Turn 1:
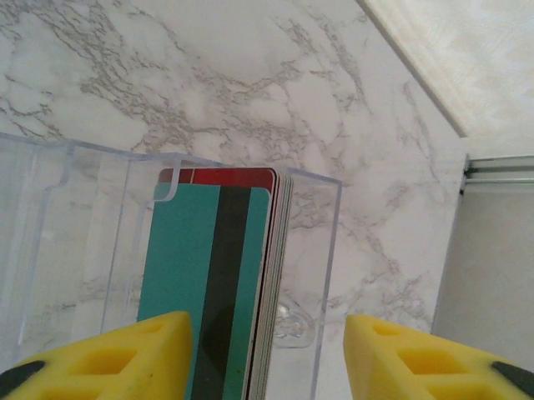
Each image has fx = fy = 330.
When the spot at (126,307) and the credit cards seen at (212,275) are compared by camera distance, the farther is the spot at (126,307).
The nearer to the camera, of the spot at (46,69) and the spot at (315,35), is the spot at (46,69).
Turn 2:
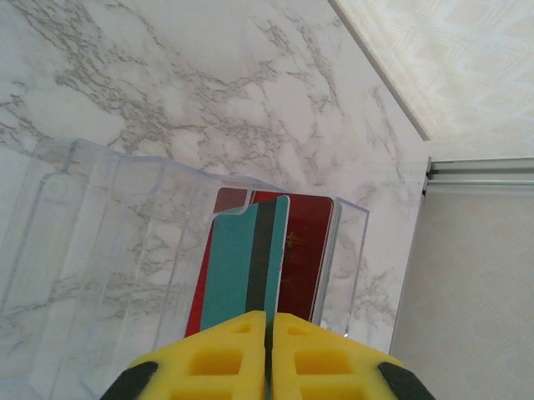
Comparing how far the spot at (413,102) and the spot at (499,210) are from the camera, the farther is the spot at (499,210).
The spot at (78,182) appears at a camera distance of 0.148m.
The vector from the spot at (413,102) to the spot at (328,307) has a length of 0.258m.
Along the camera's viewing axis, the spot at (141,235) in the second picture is 0.170m out.
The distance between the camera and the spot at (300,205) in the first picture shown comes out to 0.236m.
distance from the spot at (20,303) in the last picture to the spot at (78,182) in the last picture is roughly 0.055m
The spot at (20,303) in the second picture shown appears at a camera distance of 0.135m.
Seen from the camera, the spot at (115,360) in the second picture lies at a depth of 0.164m.
